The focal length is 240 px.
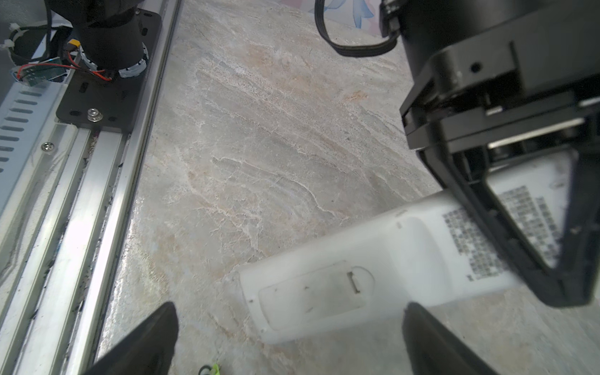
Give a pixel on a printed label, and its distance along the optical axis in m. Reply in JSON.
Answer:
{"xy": [482, 242], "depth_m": 0.112}

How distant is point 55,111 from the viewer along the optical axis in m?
0.246

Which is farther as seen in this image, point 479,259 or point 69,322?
point 69,322

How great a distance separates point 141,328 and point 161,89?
30.9cm

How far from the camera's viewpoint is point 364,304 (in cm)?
12.8

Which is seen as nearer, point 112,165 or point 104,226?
point 104,226

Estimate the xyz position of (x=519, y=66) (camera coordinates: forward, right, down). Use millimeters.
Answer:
(71, 63, -33)

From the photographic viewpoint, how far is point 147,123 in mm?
283

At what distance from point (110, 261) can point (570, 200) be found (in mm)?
311

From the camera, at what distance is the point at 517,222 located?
0.108 m

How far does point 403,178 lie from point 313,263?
30.1 centimetres

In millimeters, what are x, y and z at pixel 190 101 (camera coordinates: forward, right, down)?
(311, -147, -107)

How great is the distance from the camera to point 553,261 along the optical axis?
0.106m

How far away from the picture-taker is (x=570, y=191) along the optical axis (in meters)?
0.101

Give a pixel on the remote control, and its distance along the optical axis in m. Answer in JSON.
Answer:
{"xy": [338, 290], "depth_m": 0.131}

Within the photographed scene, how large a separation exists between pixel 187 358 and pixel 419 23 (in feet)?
0.896

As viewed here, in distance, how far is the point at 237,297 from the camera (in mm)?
240

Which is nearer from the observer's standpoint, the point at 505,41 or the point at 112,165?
the point at 505,41

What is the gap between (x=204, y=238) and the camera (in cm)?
25.1
